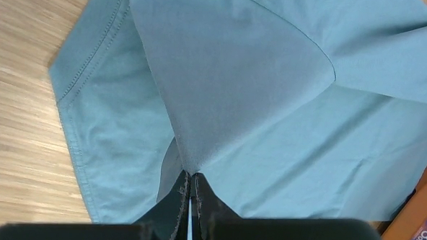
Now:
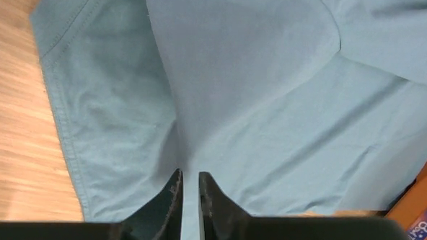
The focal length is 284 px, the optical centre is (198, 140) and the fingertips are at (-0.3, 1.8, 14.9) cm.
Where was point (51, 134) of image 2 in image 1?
[67, 163]
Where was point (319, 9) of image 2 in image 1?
[307, 43]
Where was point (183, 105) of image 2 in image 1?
[181, 126]
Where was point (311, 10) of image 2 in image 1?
[300, 44]
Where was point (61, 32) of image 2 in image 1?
[74, 80]
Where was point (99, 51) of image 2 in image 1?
[105, 92]
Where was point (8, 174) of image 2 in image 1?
[30, 199]
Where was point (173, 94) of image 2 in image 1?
[171, 118]
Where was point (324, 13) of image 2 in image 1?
[312, 46]
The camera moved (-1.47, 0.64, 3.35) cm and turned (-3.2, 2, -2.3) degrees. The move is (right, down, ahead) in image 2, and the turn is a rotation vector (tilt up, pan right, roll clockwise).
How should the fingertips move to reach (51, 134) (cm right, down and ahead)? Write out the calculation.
In image 1: (67, 163)
Lens distortion: small
With the camera's turn undone = (67, 163) rotated by (3.2, -2, 2.3) degrees = (55, 142)
Shift in y = 142 - 134 = 8 px, too small to triangulate
Depth ≈ 22.2 cm
Right of the camera = (x - centre x) · depth / focal length = (51 - 198) · 22.2 / 284 = -11.5 cm
Down from the camera = (y - centre y) · depth / focal length = (134 - 140) · 22.2 / 284 = -0.5 cm
Offset = (right, down, depth) - fingertips = (-11.5, -0.5, 22.2) - (-0.3, 1.8, 14.9) = (-11.2, -2.3, 7.3) cm
Is that point where the fingertips would close? no
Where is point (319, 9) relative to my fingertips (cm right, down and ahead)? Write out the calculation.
In image 1: (307, 43)
Lens distortion: small
With the camera's turn undone = (307, 43) rotated by (3.2, -2, 2.3) degrees = (302, 31)
Shift in y = 31 - 9 = 22 px
Pixels from centre = 31 - 140 = -109 px
Depth = (focal length · move down - pixels from centre · move ahead) / shift = (284 · 0.64 - (-109) · 3.35) / 22 = (181.76 - (-365.15)) / 22 = 546.91 / 22 = 24.9 cm
Right of the camera = (x - centre x) · depth / focal length = (319 - 198) · 24.9 / 284 = 10.6 cm
Down from the camera = (y - centre y) · depth / focal length = (9 - 140) · 24.9 / 284 = -11.5 cm
Offset = (right, down, depth) - fingertips = (10.6, -11.5, 24.9) - (-0.3, 1.8, 14.9) = (10.9, -13.3, 10.0) cm
Is that point where the fingertips would close? no
